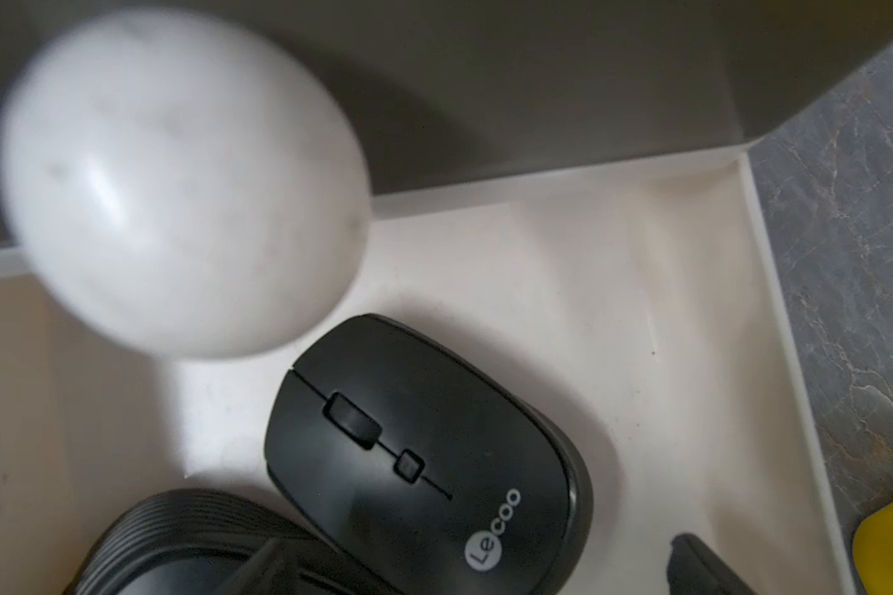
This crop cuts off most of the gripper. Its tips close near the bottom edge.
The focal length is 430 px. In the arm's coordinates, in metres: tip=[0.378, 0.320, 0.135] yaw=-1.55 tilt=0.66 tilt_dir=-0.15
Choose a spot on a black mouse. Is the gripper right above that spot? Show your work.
Black mouse: at (425, 469)
Going straight down, the gripper lands at: (468, 548)
Error right in the image: about -0.012 m
Error up in the image: about 0.017 m
Image right, in the arm's axes = (cos(yaw), sin(yaw)) = (cos(-1.55), sin(-1.55)) = (0.021, -1.000)
Image up, in the arm's axes = (-sin(yaw), cos(yaw)) = (1.000, 0.021)
Move = error right * image right + error up * image up = -0.012 * (0.021, -1.000) + 0.017 * (1.000, 0.021) = (0.017, 0.012) m
New position = tip + move = (0.378, 0.320) + (0.017, 0.012) = (0.395, 0.332) m
Length of the move = sqrt(0.017^2 + 0.012^2) = 0.021 m
Lined up (within 0.02 m)? 0.021 >= 0.02, so no
